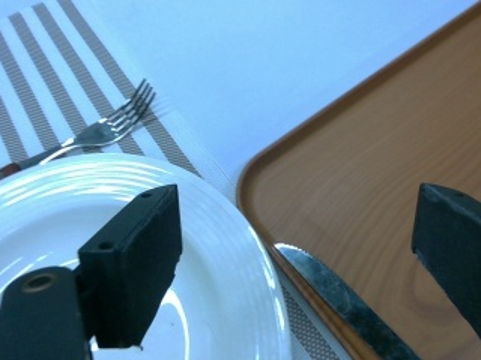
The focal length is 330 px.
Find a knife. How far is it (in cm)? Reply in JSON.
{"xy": [323, 281], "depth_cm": 18.2}
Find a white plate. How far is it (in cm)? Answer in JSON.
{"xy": [24, 224], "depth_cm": 18.2}
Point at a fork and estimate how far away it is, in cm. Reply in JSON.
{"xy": [113, 126], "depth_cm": 24.3}
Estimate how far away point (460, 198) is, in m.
0.083
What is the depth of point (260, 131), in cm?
23.5
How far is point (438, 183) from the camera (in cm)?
20.7
